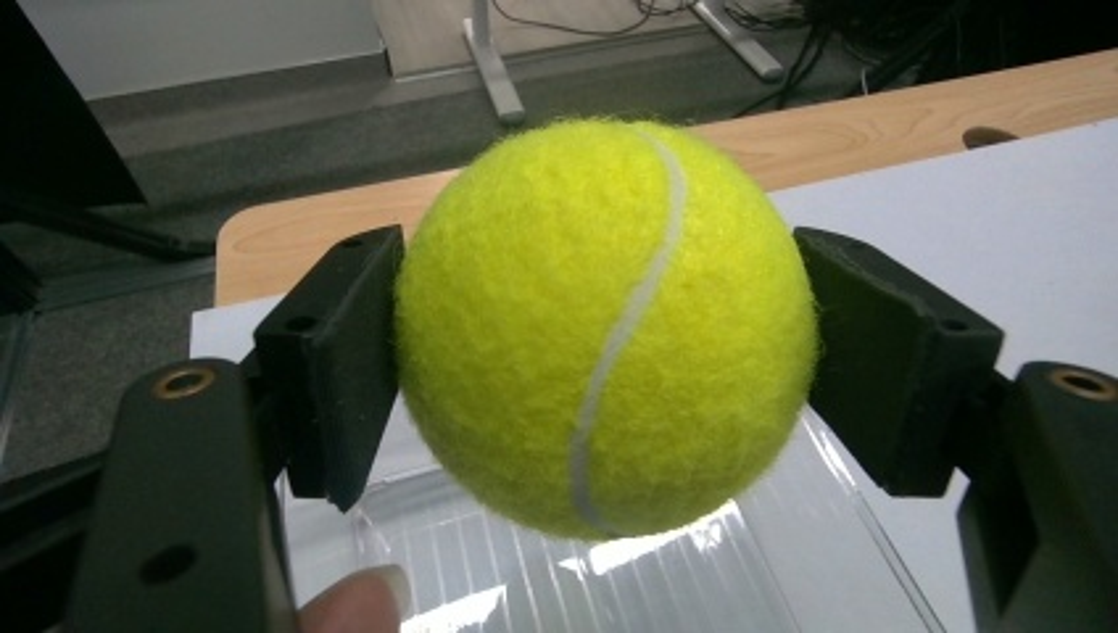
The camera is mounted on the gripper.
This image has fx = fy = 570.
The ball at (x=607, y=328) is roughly 2.7 inches across.
